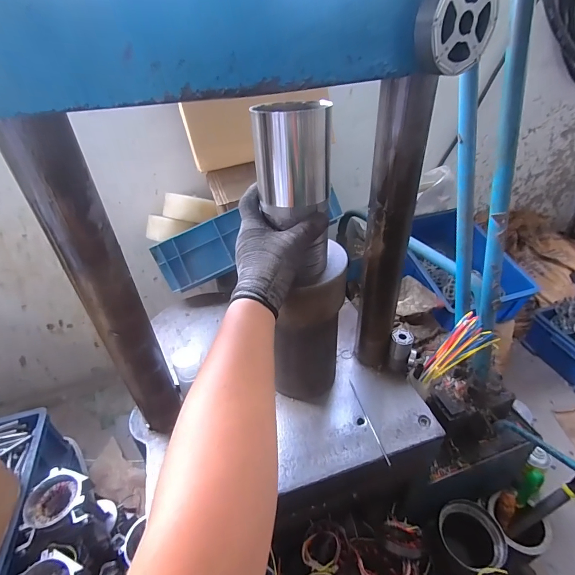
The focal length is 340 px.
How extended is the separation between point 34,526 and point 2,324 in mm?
611

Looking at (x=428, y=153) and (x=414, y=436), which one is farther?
(x=428, y=153)

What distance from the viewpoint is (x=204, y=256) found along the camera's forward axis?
0.771 m

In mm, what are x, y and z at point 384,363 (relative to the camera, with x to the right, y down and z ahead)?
(182, 144, 644)

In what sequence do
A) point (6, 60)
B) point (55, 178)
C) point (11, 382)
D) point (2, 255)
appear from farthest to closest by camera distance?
point (11, 382), point (2, 255), point (55, 178), point (6, 60)

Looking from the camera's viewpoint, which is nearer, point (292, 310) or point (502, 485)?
point (292, 310)

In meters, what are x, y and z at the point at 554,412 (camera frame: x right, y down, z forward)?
(0.792, 0.372, 1.017)

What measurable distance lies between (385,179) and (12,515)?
841 millimetres

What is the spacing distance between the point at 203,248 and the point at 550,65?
48.16 inches

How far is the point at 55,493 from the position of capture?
26.49 inches

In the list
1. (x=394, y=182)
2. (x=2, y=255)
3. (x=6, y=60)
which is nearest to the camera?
(x=6, y=60)

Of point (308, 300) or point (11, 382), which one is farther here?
point (11, 382)

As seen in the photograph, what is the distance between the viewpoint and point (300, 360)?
547 millimetres

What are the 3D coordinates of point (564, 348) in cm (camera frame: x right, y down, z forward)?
(88.0, 19.4, 108.6)

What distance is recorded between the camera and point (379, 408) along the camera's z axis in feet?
1.922

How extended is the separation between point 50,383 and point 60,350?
13.1cm

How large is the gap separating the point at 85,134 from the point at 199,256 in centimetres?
41.2

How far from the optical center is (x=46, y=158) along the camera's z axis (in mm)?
319

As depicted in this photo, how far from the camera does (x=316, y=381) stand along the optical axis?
0.600m

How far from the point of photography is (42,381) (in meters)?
1.113

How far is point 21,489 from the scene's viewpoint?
651mm

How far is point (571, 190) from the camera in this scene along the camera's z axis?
4.899ft

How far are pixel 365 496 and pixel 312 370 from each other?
1.219 ft
